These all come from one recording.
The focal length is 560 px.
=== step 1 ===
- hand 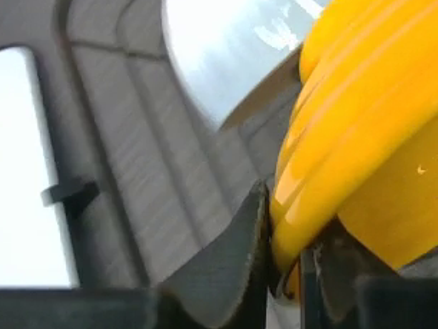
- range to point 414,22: 9.8 centimeters
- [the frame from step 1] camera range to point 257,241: 10.4 centimeters
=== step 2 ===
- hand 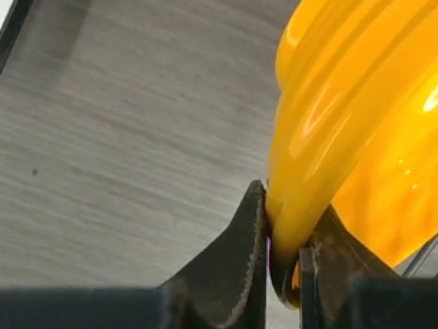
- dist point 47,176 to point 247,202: 14.6 centimeters
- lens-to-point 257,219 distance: 11.7 centimeters
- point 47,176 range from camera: 25.4 centimeters
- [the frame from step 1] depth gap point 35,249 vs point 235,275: 35.2 centimeters
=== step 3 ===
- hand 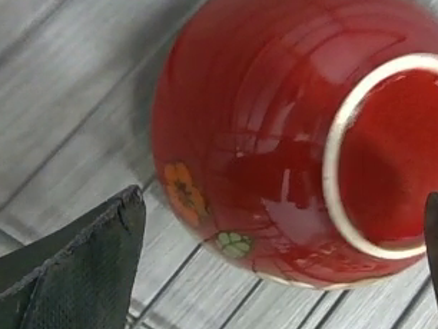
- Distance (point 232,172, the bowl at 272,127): 1.8 centimeters
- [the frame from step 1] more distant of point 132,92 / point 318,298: point 132,92
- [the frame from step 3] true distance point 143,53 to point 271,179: 8.2 centimeters
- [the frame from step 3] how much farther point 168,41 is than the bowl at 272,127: 6.0 centimeters
